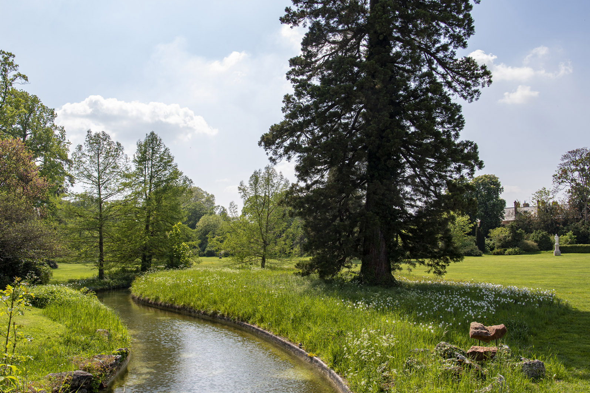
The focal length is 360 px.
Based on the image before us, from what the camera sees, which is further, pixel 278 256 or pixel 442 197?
pixel 278 256

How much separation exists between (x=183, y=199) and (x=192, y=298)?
61.8ft

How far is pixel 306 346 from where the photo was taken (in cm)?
859

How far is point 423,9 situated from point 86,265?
29.7m

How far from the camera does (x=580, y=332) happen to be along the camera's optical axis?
8501 mm

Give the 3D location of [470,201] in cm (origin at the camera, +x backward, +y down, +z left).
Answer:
(-1415, 20, -678)

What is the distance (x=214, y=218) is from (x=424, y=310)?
56.5m

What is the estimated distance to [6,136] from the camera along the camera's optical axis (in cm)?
2267

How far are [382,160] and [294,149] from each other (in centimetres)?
387

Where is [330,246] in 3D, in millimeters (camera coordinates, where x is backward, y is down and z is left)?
(-14876, 2097, -1457)

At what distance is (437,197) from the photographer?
14.2 meters

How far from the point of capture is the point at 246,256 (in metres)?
30.3

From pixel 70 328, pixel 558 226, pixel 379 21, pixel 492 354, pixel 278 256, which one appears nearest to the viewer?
pixel 492 354

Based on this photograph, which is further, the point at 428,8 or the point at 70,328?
the point at 428,8

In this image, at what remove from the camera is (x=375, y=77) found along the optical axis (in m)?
14.3

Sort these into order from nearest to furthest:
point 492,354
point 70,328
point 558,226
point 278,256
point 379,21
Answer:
point 492,354 → point 70,328 → point 379,21 → point 278,256 → point 558,226

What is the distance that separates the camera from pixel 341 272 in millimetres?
18356

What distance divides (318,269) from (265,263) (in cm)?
1612

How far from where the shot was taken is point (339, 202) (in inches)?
593

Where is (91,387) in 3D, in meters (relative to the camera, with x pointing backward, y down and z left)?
(-6.16, 3.41, 3.63)

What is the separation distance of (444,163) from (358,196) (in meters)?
3.56

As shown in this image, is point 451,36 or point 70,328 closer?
point 70,328

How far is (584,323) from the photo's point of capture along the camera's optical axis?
362 inches
